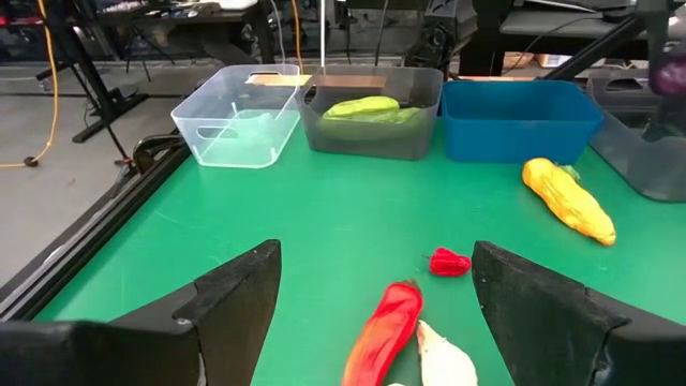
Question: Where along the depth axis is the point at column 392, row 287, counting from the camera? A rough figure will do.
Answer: 0.29 m

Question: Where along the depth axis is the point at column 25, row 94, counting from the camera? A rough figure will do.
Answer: 3.13 m

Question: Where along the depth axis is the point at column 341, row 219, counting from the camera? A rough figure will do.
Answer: 0.40 m

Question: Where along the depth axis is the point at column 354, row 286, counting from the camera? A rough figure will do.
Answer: 0.33 m

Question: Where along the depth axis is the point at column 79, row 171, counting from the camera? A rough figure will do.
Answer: 2.09 m

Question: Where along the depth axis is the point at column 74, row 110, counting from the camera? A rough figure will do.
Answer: 2.79 m

